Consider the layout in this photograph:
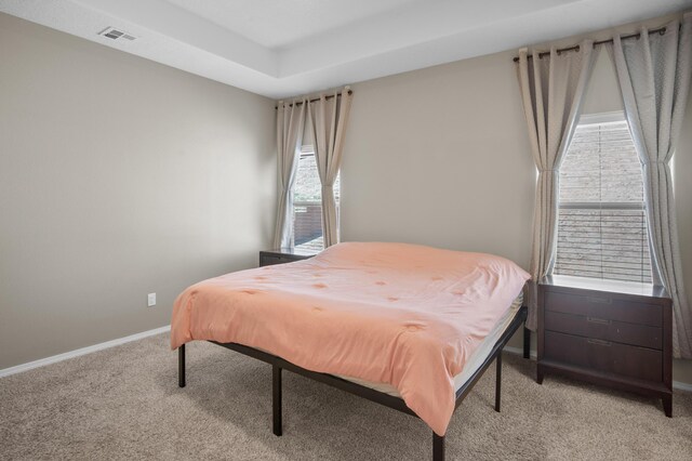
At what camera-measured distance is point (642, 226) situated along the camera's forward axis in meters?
2.64

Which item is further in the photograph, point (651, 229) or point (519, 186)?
point (519, 186)

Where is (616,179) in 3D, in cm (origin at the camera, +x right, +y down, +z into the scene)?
(203, -38, 272)

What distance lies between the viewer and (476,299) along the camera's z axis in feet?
6.95

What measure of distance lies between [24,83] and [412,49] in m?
3.00

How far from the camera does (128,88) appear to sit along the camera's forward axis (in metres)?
3.25

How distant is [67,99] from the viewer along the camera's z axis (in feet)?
9.51

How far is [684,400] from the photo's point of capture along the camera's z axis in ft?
7.59

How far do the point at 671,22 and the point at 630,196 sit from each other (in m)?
1.17

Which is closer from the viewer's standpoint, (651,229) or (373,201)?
(651,229)

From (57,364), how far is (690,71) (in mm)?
4947

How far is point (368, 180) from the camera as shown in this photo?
393cm

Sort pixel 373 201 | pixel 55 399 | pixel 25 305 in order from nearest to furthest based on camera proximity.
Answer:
pixel 55 399
pixel 25 305
pixel 373 201

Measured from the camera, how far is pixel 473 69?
325 cm

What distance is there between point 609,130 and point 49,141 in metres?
4.28

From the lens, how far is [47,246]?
9.23 ft

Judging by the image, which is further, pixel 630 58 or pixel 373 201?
pixel 373 201

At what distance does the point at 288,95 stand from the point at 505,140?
2.64 metres

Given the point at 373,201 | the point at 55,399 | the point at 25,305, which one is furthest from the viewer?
the point at 373,201

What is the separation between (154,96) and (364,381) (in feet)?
10.7

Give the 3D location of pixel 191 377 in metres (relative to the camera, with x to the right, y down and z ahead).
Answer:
(-1.09, 1.04, 2.57)

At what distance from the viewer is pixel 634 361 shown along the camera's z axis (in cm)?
227

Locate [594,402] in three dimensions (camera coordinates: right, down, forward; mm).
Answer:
(1557, 1076, 2283)
